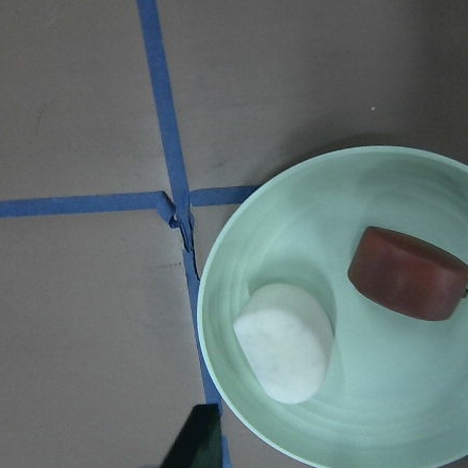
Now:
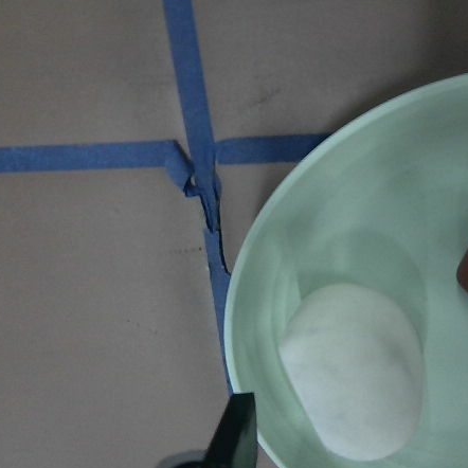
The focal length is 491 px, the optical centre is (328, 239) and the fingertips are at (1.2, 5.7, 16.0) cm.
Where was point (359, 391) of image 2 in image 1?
[285, 350]
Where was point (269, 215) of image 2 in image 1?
[224, 237]
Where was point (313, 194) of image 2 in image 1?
[253, 223]
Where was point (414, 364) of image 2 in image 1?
[319, 330]
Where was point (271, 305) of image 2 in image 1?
[229, 301]
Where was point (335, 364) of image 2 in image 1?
[269, 332]
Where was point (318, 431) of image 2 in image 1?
[261, 382]
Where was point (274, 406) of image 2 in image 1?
[232, 370]
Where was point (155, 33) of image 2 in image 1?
[150, 125]
